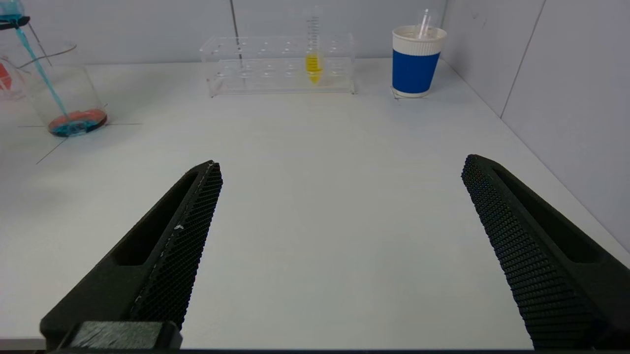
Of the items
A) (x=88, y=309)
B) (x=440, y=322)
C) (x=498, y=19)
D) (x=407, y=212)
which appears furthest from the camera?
(x=498, y=19)

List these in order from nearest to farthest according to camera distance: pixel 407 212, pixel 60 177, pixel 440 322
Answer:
pixel 440 322, pixel 407 212, pixel 60 177

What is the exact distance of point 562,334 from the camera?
2.85 inches

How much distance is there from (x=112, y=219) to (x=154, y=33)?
480 mm

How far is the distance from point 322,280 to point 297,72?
381mm

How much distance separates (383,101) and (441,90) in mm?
110

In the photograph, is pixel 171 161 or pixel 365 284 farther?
pixel 171 161

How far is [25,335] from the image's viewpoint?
8.55 inches

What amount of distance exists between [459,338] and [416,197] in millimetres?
141

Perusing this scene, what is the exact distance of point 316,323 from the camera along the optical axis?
0.221m

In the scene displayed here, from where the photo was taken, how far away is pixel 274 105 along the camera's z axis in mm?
490

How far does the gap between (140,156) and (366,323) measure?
329 mm

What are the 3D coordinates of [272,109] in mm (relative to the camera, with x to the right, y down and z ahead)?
(-67, -106, 478)

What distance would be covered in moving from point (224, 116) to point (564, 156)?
0.420 metres

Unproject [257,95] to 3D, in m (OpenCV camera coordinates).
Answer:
(-0.097, -0.139, 0.521)

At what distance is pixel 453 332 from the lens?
0.702ft

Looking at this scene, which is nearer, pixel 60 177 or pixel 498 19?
pixel 60 177

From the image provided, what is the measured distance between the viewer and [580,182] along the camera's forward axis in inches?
12.28

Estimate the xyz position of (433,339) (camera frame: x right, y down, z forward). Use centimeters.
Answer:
(7.6, 10.5, 21.0)

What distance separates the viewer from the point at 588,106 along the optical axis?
0.298 metres

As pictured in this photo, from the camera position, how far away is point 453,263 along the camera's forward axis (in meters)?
0.258

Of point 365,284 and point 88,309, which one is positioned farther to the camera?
point 365,284

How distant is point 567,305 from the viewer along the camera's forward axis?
0.071 meters
